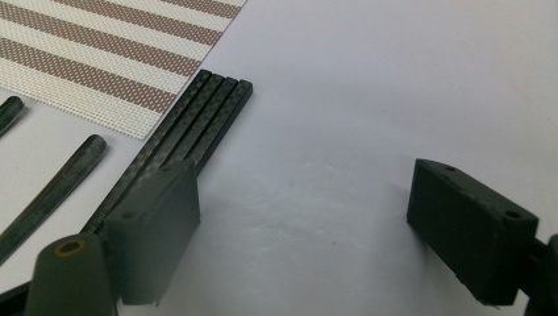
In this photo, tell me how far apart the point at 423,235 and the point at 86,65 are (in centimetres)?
16.3

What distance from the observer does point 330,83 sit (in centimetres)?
13.3

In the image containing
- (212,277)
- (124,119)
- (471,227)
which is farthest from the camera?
(124,119)

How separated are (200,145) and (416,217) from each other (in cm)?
8.2

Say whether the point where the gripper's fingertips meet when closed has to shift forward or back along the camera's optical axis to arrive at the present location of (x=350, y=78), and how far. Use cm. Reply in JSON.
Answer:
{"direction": "forward", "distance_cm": 2.2}

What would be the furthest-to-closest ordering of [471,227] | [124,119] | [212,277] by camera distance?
[124,119]
[212,277]
[471,227]

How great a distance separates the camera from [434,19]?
15.6 centimetres

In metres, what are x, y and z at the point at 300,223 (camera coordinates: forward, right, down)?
(0.102, 0.008, 0.023)

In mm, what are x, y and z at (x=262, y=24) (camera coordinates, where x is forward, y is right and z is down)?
(153, -8, -72)

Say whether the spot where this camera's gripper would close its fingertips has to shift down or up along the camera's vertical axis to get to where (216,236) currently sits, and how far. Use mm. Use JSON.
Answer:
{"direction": "down", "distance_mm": 19}

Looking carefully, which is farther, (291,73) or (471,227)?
(291,73)

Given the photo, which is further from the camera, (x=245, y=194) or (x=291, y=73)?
(x=291, y=73)

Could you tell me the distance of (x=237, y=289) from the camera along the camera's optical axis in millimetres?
91

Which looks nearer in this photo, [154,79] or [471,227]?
[471,227]

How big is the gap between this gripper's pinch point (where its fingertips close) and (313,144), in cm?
1.6

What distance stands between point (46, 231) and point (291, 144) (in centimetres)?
9.5

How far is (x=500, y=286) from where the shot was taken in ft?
0.201

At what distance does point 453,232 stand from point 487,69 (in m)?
0.108

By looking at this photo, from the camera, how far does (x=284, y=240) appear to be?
99mm

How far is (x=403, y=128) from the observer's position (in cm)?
12.1

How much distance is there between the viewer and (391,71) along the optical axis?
0.137 metres

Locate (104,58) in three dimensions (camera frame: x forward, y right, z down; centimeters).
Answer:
(14.1, -8.6, -4.9)

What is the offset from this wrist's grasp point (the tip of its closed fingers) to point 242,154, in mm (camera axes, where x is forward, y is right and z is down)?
(3, -23, -10)

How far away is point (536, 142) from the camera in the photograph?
0.388ft

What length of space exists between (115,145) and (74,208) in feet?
0.093

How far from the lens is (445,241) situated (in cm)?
7.4

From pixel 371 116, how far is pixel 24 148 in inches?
5.76
